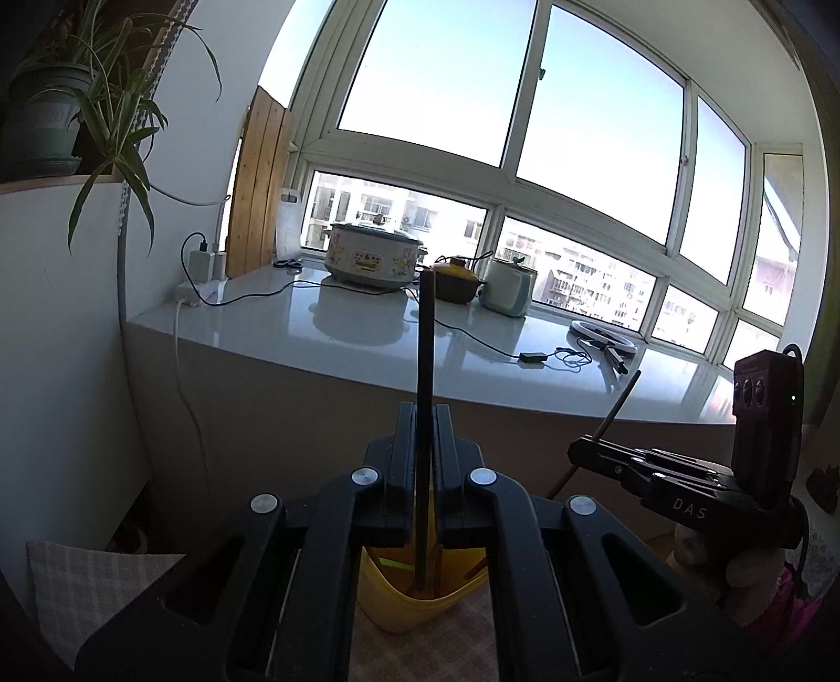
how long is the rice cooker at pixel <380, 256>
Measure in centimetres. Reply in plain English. Physically, the rice cooker at pixel <380, 256> is about 24.3 centimetres in length.
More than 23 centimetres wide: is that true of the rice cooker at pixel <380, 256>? no
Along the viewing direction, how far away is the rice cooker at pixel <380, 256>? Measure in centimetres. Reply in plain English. From the lens, the rice cooker at pixel <380, 256> is about 79.1 centimetres away.
